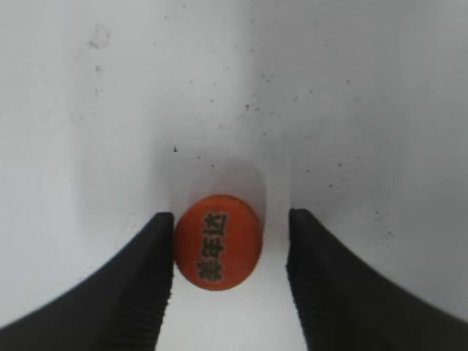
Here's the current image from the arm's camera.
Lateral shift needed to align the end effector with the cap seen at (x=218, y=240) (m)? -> 0.004 metres to the left, more or less.
